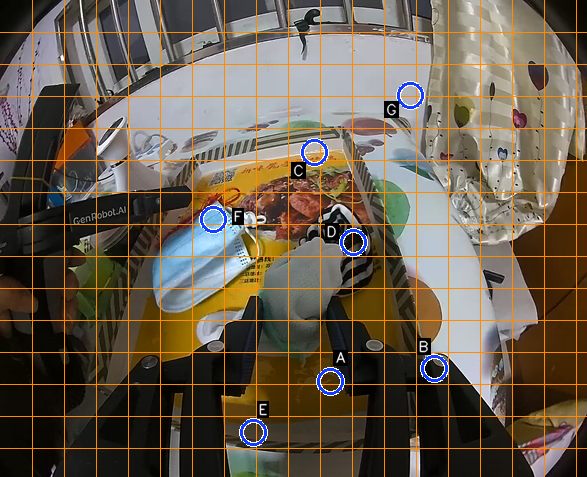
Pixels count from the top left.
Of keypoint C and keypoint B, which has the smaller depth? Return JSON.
{"estimate": "keypoint B"}

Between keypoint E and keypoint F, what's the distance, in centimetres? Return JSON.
{"estimate_cm": 15.1}

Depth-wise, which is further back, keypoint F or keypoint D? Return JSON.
{"estimate": "keypoint F"}

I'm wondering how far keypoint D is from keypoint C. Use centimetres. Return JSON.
{"estimate_cm": 19.9}

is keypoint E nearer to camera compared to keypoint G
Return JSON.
{"estimate": true}

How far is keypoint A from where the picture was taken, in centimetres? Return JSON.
{"estimate_cm": 11.6}

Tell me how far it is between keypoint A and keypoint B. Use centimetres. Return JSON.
{"estimate_cm": 7.4}

